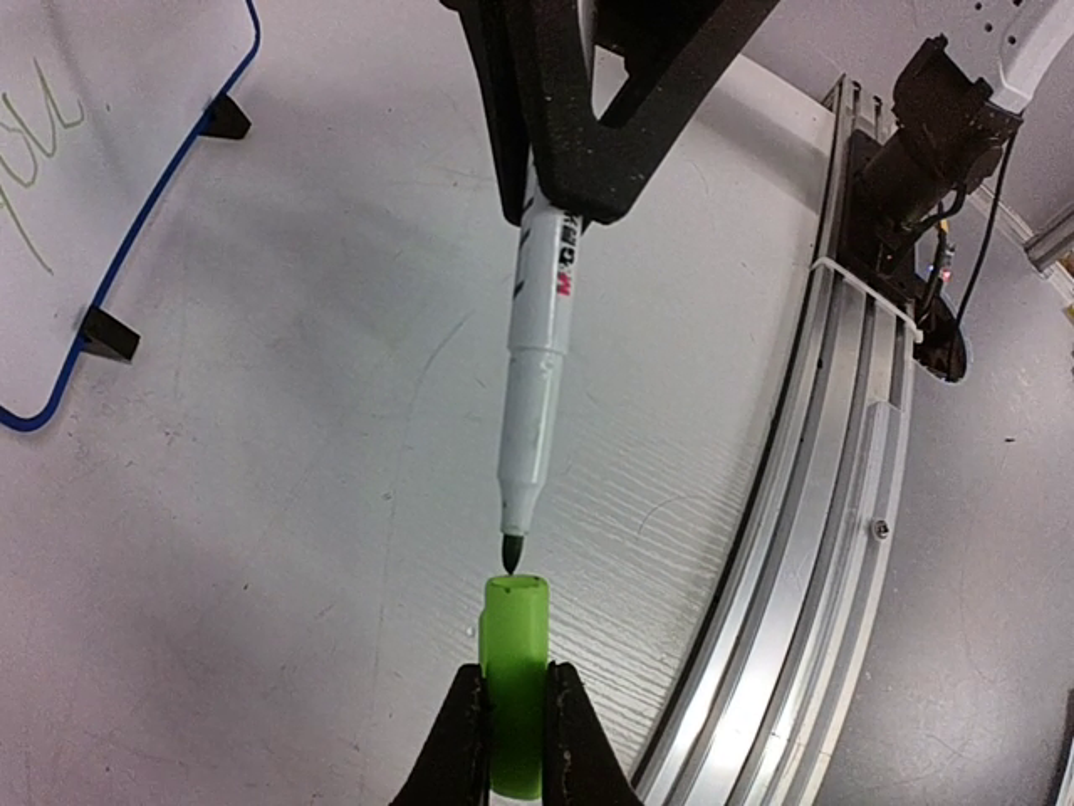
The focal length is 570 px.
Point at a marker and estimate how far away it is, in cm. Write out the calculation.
Position in the image: (541, 319)
Edges: (512, 572), (553, 207)
Size in the image = sqrt((553 - 512)^2 + (572 - 207)^2) = 367 px
True size: about 6.1 cm
Distance from the camera = focal length * true size / size in the image = 570 * 6.1 / 367 = 9.5 cm
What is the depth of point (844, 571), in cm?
25.4
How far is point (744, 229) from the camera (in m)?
0.356
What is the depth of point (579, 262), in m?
0.310
